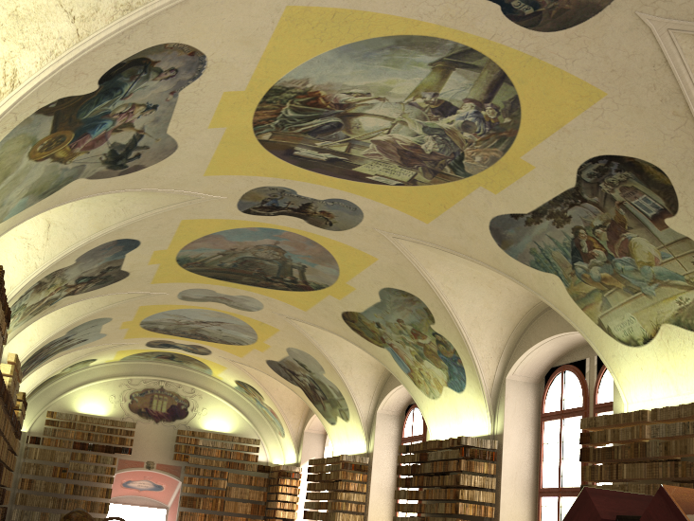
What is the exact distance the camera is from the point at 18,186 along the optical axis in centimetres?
1103

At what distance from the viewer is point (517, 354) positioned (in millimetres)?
18652

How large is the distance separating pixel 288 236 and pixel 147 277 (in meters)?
4.72

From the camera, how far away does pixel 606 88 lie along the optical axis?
425 inches

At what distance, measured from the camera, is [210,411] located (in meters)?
34.2

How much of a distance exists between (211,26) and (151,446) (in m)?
26.2

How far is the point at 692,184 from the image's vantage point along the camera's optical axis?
11451 millimetres

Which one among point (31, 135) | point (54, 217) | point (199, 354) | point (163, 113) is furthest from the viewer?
point (199, 354)

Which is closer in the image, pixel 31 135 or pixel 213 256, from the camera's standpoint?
pixel 31 135

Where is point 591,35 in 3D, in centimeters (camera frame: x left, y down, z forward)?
(-282, -260, 1003)

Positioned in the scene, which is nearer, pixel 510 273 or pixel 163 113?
pixel 163 113

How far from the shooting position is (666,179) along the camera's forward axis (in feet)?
38.3

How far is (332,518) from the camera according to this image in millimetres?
25295

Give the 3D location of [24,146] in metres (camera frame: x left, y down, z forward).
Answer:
(3.89, -1.37, 10.03)

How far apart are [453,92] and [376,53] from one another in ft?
4.50

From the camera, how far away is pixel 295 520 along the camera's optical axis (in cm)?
3208

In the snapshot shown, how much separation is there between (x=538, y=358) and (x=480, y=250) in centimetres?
412

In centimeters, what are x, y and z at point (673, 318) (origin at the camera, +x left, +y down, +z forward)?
(-505, 91, 1320)

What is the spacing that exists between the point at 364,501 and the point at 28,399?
14676 mm

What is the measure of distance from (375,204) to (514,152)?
352 cm

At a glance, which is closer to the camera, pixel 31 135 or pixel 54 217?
pixel 31 135

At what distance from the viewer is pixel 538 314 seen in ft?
59.6

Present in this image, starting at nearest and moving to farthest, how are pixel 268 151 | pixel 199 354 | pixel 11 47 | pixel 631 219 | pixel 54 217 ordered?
1. pixel 11 47
2. pixel 631 219
3. pixel 268 151
4. pixel 54 217
5. pixel 199 354
